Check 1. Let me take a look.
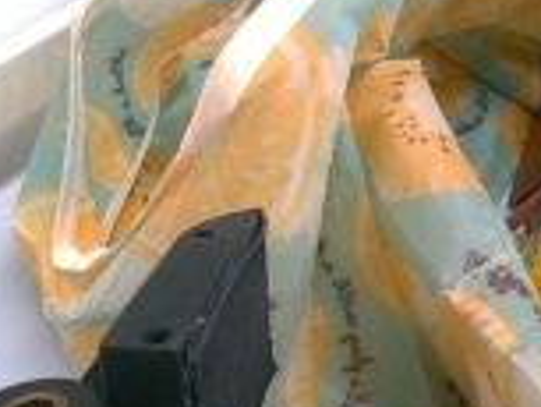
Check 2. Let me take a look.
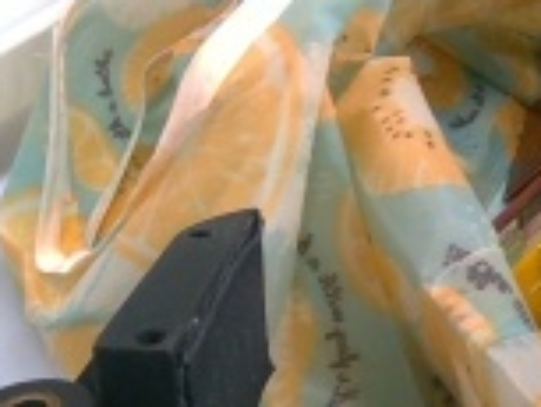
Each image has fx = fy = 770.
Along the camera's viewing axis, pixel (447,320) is 12.4cm out.
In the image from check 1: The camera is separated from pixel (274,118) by 13.8cm.
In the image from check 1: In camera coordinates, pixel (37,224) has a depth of 19.8cm.
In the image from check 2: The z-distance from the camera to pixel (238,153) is 14.3cm.
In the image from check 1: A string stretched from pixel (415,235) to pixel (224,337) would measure 6.7cm.
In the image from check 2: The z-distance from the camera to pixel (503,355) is 11.5cm.
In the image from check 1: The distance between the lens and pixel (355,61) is 15.8cm.
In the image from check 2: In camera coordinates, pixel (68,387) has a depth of 7.5cm.
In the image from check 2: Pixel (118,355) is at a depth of 7.5cm.
